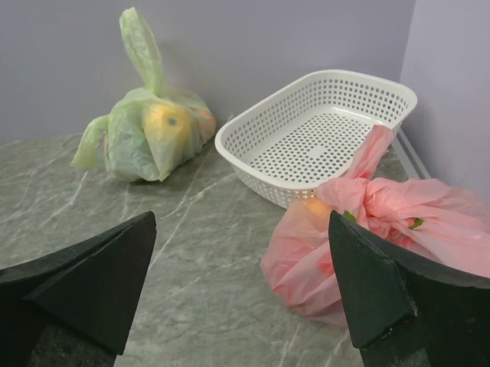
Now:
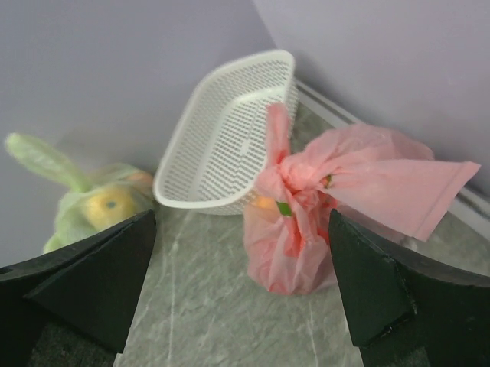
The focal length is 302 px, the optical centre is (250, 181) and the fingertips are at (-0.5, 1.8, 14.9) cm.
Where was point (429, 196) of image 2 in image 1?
out of view
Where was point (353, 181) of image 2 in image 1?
[453, 238]
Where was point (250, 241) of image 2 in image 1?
[282, 234]
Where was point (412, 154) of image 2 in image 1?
out of view
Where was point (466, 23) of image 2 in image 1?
out of view
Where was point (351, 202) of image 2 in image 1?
[444, 257]
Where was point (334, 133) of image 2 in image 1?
[444, 185]
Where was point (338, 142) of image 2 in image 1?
[444, 195]
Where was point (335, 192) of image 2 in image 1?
[425, 238]
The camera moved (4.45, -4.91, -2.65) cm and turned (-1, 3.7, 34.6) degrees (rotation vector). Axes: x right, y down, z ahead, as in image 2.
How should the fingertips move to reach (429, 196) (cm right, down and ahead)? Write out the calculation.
Same point in image 1: out of view, so can't triangulate
Estimated depth ≈ 22.2 cm
Right of the camera = (x - centre x) × depth / focal length = (429 - 250) × 22.2 / 302 = 13.2 cm
Down from the camera = (y - centre y) × depth / focal length = (196 - 181) × 22.2 / 302 = 1.1 cm
Offset = (right, down, depth) - fingertips = (13.2, 1.1, 22.2) - (-0.5, 1.8, 14.9) = (13.7, -0.7, 7.3) cm
If I closed now, would that point be between the fingertips? no
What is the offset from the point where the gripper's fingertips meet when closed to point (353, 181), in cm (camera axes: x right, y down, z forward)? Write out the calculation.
Same point in image 1: (453, 238)
Lens distortion: small
Corrected for the turn = (453, 238) rotated by (1, -3.7, -34.6) degrees = (422, 116)
Shift in x = 422 - 353 = 69 px
Pixels from centre = 422 - 250 = 172 px
Depth = (focal length × move right - pixels from centre × move ahead) / shift = (302 × 4.45 - 172 × (-2.65)) / 69 = (1343.9 - (-455.8)) / 69 = 1799.7 / 69 = 26.1 cm
Right of the camera = (x - centre x) × depth / focal length = (353 - 250) × 26.1 / 302 = 8.9 cm
Down from the camera = (y - centre y) × depth / focal length = (181 - 181) × 26.1 / 302 = 0.0 cm
Offset = (right, down, depth) - fingertips = (8.9, 0.0, 26.1) - (-0.5, 1.8, 14.9) = (9.4, -1.8, 11.2) cm
If I closed now, would that point be between the fingertips? no
